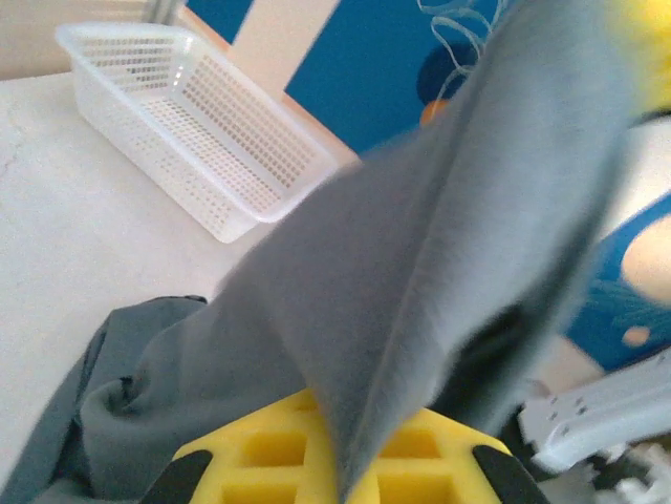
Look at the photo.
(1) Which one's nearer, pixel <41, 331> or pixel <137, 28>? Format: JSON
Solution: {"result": "pixel <41, 331>"}
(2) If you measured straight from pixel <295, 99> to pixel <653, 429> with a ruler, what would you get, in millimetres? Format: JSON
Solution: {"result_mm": 633}
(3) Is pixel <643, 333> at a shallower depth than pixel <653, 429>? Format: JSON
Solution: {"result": false}
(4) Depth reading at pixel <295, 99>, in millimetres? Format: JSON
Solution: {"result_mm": 686}
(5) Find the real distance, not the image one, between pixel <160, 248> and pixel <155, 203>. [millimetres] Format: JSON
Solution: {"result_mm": 74}
